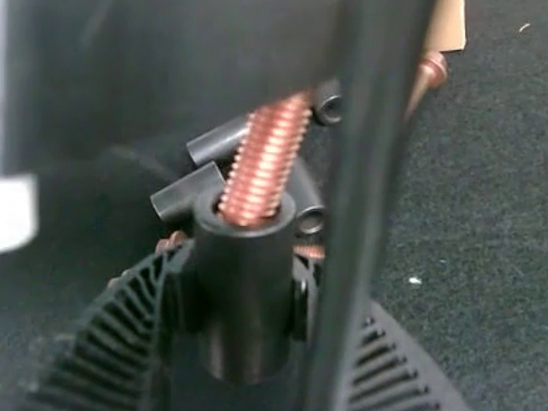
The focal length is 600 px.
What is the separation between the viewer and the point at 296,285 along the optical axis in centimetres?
11.8

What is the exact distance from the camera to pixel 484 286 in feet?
0.673

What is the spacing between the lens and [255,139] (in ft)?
0.328

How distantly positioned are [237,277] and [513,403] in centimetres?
11.5

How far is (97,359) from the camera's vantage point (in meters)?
0.092

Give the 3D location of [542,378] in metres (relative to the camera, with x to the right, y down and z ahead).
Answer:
(0.078, 0.050, 0.182)

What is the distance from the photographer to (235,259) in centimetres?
10.4

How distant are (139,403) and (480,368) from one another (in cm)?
13.2

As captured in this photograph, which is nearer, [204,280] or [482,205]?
[204,280]

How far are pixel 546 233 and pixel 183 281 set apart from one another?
0.148 m

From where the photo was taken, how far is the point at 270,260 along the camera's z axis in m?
0.106

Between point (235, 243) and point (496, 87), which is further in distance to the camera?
point (496, 87)

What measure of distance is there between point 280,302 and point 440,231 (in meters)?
0.126

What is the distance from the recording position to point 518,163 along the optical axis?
0.232 metres

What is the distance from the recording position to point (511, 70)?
0.866 ft

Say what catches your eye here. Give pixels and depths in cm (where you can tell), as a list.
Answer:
- black sleeve [241,311]: 11.2 cm
- black cable [365,121]

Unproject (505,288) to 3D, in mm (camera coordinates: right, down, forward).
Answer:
(76, 27, 203)

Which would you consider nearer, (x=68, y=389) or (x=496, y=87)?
(x=68, y=389)
